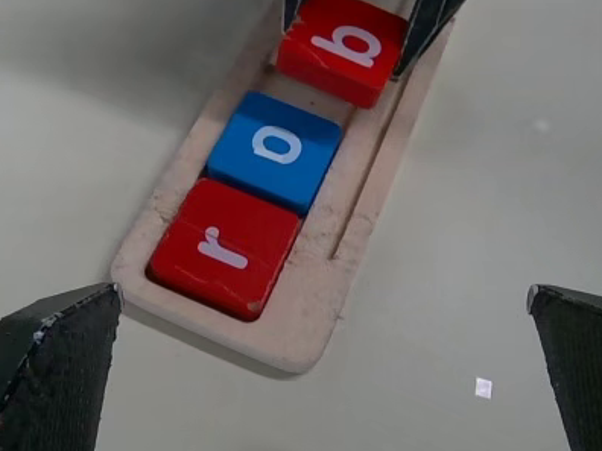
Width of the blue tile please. 31 millimetres
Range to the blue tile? 169 millimetres
